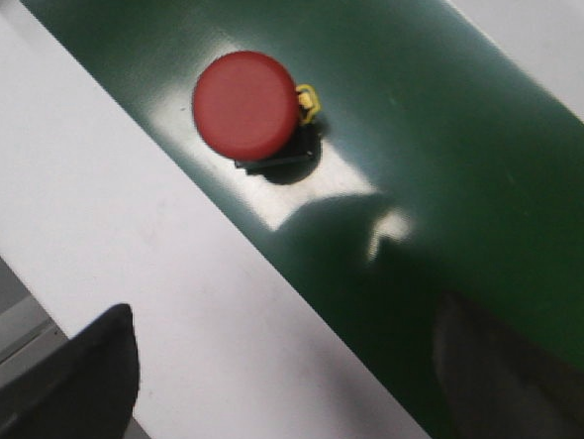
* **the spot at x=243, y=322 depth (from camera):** 29 centimeters
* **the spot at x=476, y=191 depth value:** 21 centimeters
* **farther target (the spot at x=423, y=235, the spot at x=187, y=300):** the spot at x=187, y=300
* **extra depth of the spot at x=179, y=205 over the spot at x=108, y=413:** 19 centimeters
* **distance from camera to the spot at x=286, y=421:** 29 centimeters
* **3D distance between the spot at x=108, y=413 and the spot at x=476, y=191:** 17 centimeters
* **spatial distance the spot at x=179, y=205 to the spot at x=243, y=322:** 8 centimeters
